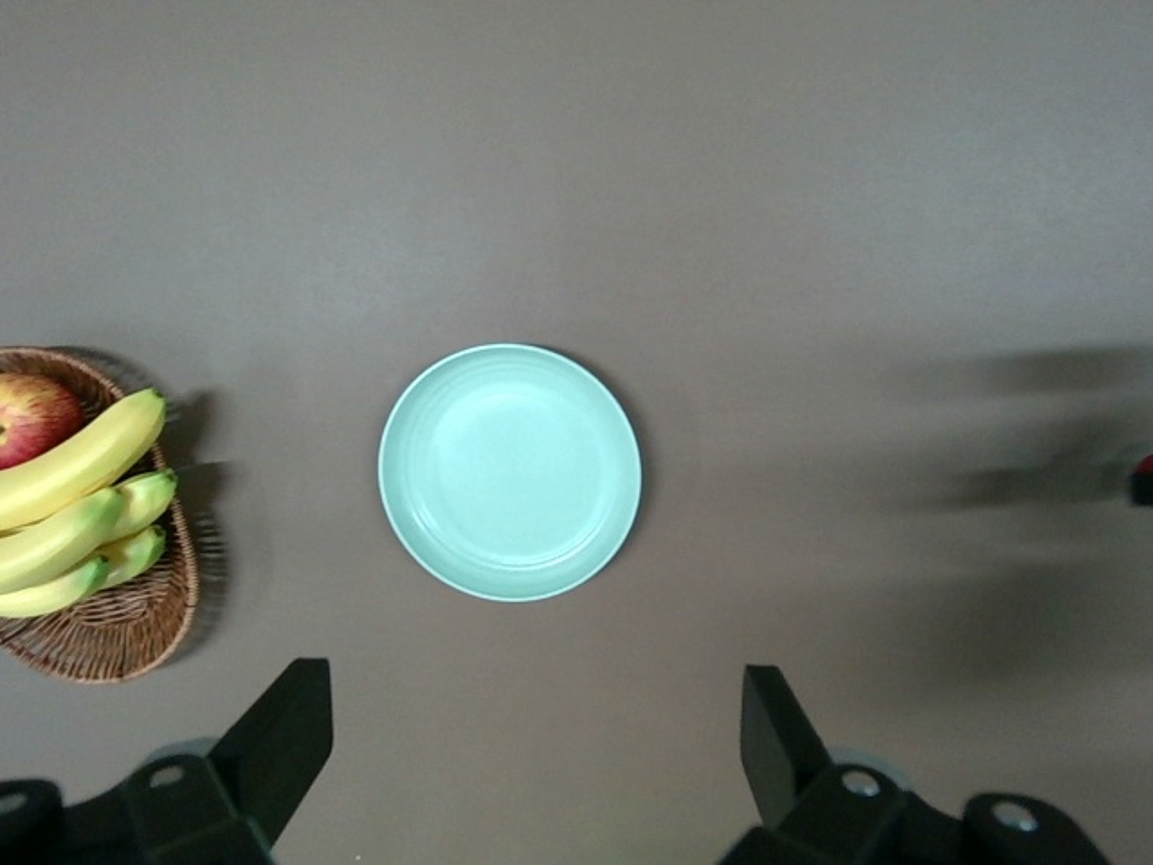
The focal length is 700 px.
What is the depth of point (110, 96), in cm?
51.7
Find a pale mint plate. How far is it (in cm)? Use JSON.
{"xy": [510, 455], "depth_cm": 54.5}
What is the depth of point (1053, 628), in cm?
54.3
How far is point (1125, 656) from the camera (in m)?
0.544
